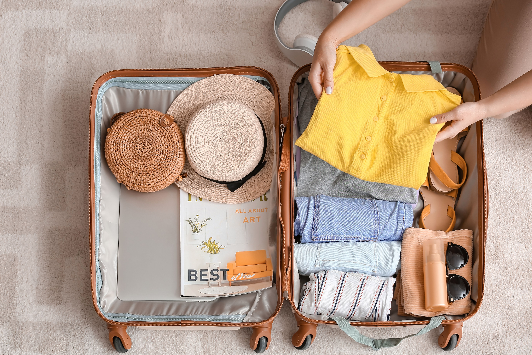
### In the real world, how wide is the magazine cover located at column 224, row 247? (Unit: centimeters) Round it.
I'd say 21 centimeters.

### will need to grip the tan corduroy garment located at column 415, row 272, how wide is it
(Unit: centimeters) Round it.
It's about 16 centimeters across.

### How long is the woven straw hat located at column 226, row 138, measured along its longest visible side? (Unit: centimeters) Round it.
It measures roughly 28 centimeters.

